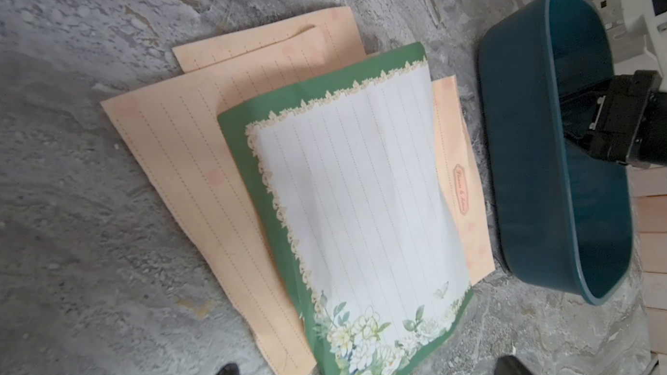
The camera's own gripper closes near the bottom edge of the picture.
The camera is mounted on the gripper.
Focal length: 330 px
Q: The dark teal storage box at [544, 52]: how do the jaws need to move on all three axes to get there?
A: 4.8 inches to the right, then 2.5 inches up, then 7.1 inches forward
